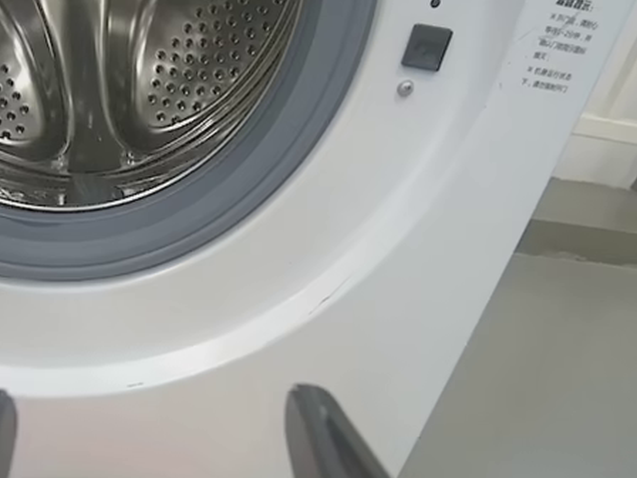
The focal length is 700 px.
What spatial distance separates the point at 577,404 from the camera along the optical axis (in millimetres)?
1002

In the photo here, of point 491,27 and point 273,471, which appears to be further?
point 273,471

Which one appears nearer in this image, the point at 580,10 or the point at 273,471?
the point at 580,10

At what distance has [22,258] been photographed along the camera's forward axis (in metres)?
0.398

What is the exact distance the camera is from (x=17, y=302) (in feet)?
1.342

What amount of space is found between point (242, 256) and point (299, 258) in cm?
3.5

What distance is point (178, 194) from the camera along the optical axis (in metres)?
0.417

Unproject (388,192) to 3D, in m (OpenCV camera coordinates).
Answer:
(0.039, -0.027, 0.436)

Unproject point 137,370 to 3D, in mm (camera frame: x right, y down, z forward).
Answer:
(-119, 88, 449)

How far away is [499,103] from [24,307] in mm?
300

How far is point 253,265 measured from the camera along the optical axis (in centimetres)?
44.0

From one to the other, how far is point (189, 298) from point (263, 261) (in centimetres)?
5.3

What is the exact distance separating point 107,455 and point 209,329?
4.88 inches

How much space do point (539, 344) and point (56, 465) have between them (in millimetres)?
823

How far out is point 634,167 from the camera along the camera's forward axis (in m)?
1.575

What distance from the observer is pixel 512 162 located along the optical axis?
1.412 ft

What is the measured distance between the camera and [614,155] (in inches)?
61.06

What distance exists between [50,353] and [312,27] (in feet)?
0.843

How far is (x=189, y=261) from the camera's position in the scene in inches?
16.95

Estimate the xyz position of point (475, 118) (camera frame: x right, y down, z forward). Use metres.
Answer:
(0.082, -0.064, 0.411)
